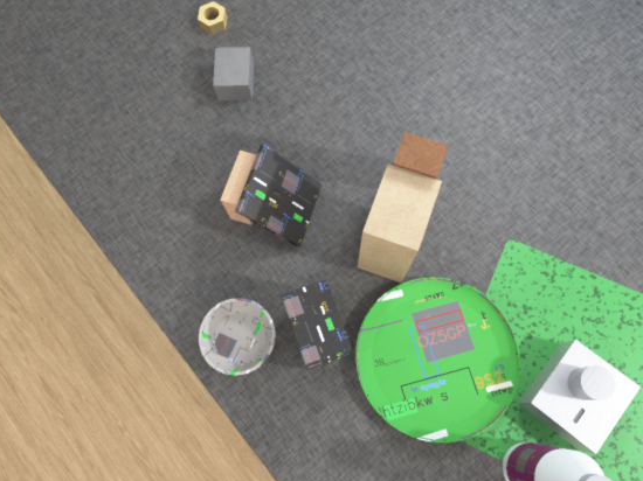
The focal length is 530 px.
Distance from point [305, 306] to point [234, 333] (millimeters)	136
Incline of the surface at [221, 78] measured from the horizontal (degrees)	0
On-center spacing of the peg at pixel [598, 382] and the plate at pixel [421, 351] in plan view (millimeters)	165
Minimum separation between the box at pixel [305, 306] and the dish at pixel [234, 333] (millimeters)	22
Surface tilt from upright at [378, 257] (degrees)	0
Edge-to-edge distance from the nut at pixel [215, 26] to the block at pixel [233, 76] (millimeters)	55
